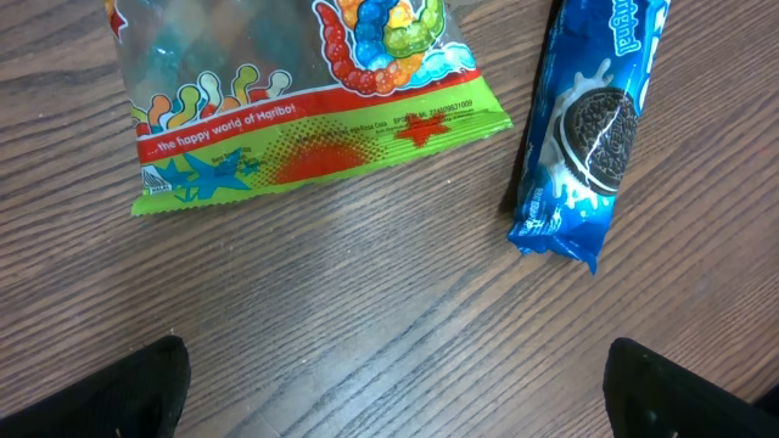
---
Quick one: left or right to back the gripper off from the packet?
left
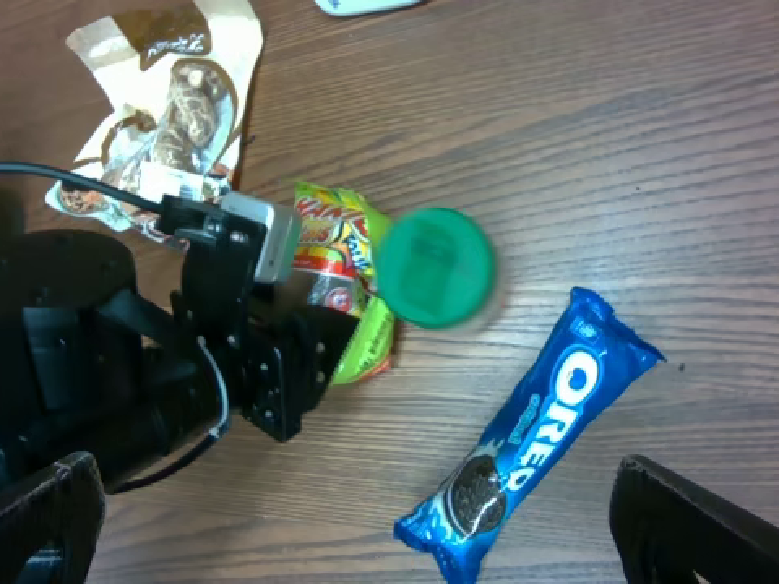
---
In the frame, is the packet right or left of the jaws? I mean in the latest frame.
right
